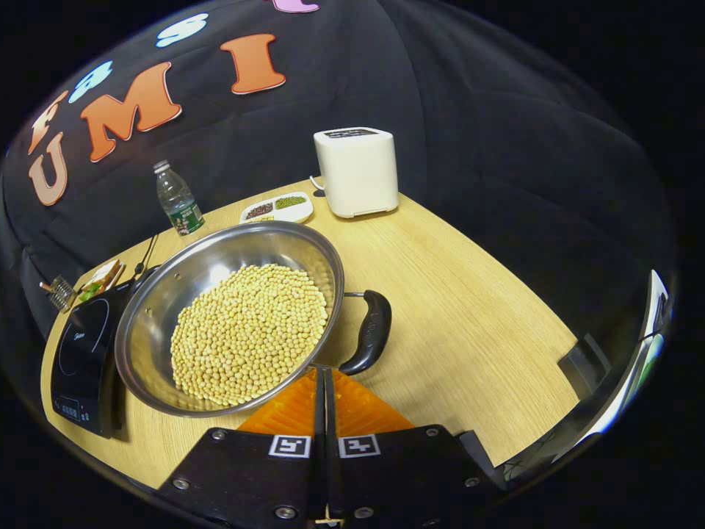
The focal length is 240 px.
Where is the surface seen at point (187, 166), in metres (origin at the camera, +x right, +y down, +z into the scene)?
(-0.442, -0.317, 0.479)

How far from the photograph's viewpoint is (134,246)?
0.464m

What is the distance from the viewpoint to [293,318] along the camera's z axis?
8.54 inches

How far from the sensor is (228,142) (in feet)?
1.631

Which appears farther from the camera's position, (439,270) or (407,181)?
(407,181)

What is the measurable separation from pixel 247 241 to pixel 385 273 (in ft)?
0.585

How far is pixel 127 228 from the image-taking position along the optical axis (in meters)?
0.469

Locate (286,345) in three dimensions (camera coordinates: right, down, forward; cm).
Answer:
(-5.7, 8.2, 19.2)

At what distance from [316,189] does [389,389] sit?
1.631ft

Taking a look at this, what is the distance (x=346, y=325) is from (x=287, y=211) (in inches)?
11.47

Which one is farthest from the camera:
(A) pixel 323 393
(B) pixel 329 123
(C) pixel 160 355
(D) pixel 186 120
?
(B) pixel 329 123

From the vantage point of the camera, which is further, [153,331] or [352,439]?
[153,331]

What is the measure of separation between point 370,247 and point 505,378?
24.1 centimetres

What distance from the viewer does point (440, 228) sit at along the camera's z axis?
0.330 meters

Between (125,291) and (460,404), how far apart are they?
1.477ft

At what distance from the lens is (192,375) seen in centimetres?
16.3

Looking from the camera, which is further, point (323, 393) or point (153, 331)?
point (153, 331)

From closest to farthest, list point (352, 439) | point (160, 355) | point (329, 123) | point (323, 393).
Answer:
point (352, 439) < point (323, 393) < point (160, 355) < point (329, 123)

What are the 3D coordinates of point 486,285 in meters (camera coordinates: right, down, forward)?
(0.151, 0.025, 0.232)

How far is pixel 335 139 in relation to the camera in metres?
0.291

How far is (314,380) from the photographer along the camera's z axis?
0.381 feet

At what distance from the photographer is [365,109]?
1.874ft

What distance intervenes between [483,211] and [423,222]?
40.9 cm
